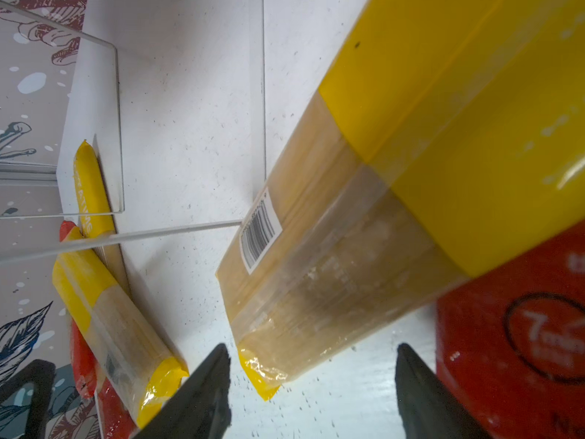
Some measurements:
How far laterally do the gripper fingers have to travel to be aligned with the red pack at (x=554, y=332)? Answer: Probably 6.5 centimeters right.
